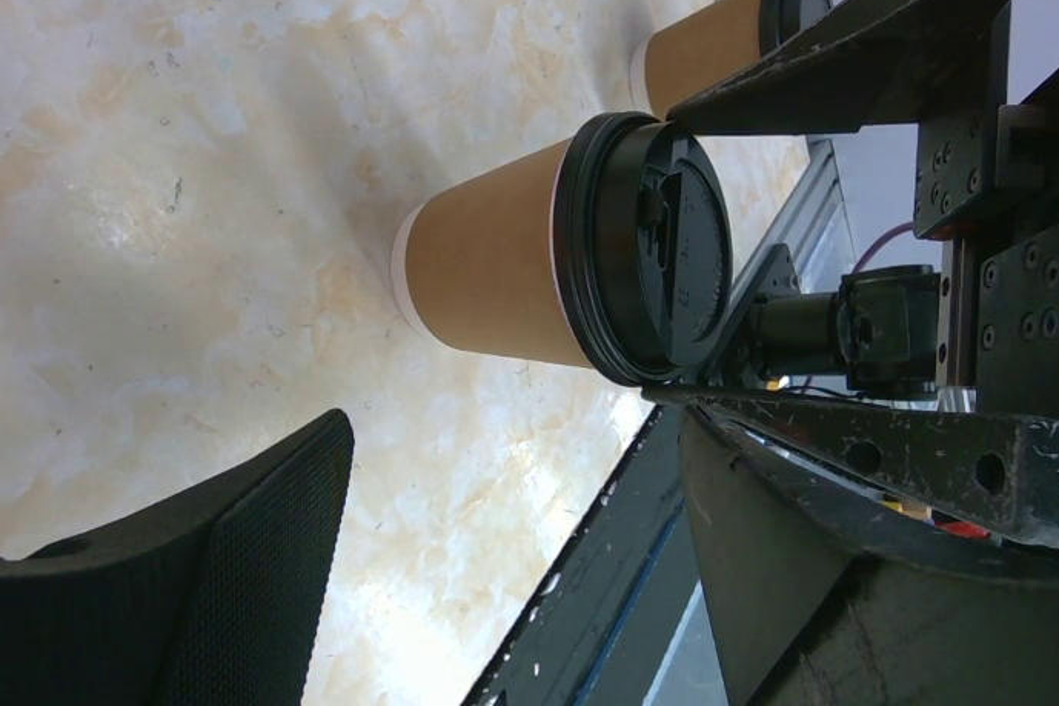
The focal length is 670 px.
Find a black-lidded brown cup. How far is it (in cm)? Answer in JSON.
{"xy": [560, 260], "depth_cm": 19.2}
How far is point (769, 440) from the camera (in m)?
0.180
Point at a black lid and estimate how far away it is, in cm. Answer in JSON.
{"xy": [641, 228], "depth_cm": 19.0}
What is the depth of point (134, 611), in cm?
6.4
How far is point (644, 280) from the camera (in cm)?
19.0
